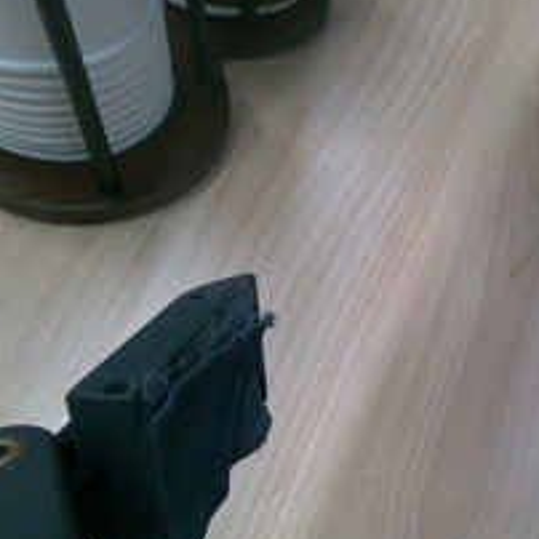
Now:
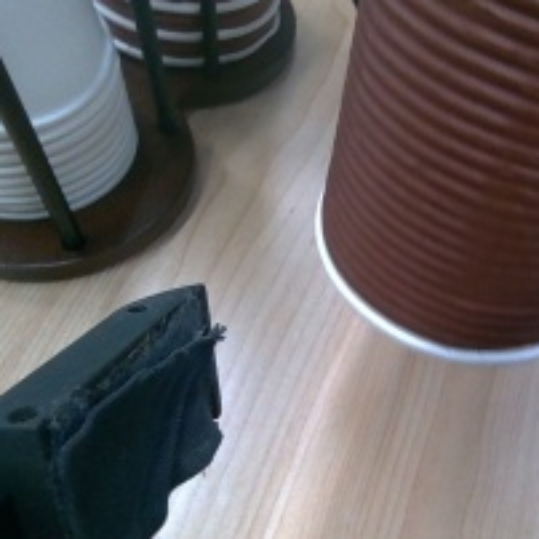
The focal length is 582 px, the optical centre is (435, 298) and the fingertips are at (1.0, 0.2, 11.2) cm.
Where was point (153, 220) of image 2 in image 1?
[188, 169]
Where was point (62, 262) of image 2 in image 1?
[99, 206]
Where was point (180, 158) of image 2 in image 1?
[215, 109]
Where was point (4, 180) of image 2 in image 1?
[46, 118]
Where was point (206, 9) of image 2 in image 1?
out of view
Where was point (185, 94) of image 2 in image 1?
[220, 44]
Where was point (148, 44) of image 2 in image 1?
out of view
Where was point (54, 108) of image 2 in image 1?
[99, 48]
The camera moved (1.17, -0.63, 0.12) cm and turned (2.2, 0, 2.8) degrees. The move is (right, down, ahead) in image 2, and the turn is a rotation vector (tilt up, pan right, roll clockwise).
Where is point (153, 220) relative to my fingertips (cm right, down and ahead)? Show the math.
Same point in image 1: (188, 169)
Lens distortion: small
With the camera's turn undone = (188, 169) rotated by (-2.2, 0, -2.8) degrees = (184, 204)
Disparity in x = 184 - 153 = 31 px
Pixels from centre = 184 - 435 = -251 px
Depth = (focal length · move right - pixels from centre · move ahead) / disparity = (582 · 1.17 - (-251) · 0.12) / 31 = (680.94 - (-30.12)) / 31 = 711.06 / 31 = 22.9 cm
Right of the camera = (x - centre x) · depth / focal length = (153 - 435) · 22.9 / 582 = -11.1 cm
Down from the camera = (y - centre y) · depth / focal length = (220 - 298) · 22.9 / 582 = -3.1 cm
Offset = (right, down, depth) - fingertips = (-11.1, -3.1, 22.9) - (1.0, 0.2, 11.2) = (-12.1, -3.3, 11.7) cm
Is that point where the fingertips would close? no
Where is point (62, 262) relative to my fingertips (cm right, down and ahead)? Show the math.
Same point in image 1: (99, 206)
Lens distortion: small
With the camera's turn undone = (99, 206) rotated by (-2.2, 0, -2.8) degrees = (97, 245)
Disparity in x = 97 - 62 = 35 px
Pixels from centre = 97 - 435 = -338 px
Depth = (focal length · move right - pixels from centre · move ahead) / disparity = (582 · 1.17 - (-338) · 0.12) / 35 = (680.94 - (-40.56)) / 35 = 721.5 / 35 = 20.6 cm
Right of the camera = (x - centre x) · depth / focal length = (62 - 435) · 20.6 / 582 = -13.2 cm
Down from the camera = (y - centre y) · depth / focal length = (262 - 298) · 20.6 / 582 = -1.3 cm
Offset = (right, down, depth) - fingertips = (-13.2, -1.3, 20.6) - (1.0, 0.2, 11.2) = (-14.2, -1.5, 9.4) cm
Is that point where the fingertips would close? no
